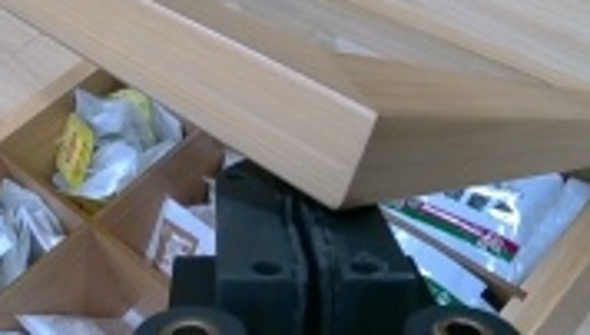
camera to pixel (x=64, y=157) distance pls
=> around 315 mm
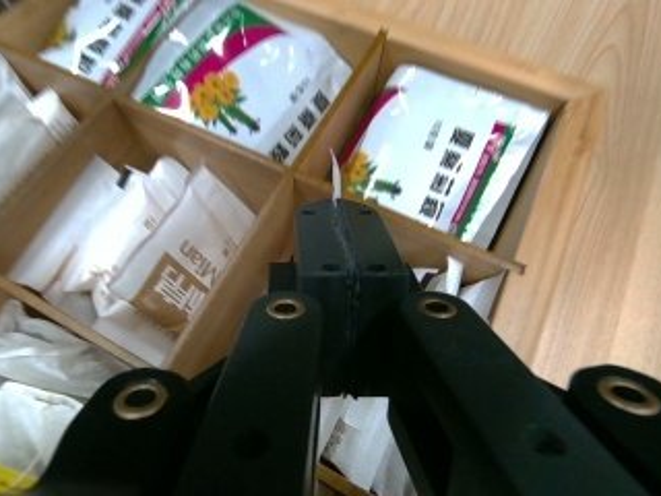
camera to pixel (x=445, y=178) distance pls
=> around 157 mm
